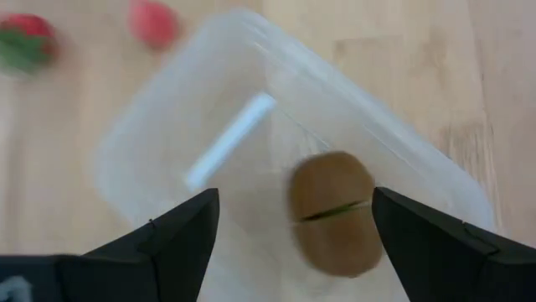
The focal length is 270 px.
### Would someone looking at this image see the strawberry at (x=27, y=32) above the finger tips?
Yes.

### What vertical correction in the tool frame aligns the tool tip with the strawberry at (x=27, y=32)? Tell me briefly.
About 68 mm up.

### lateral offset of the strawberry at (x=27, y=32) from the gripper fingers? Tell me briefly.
179 mm left.

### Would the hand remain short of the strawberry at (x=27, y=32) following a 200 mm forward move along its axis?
no

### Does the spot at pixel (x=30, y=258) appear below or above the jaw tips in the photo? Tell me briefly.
The spot at pixel (x=30, y=258) appears below the jaw tips in the photo.

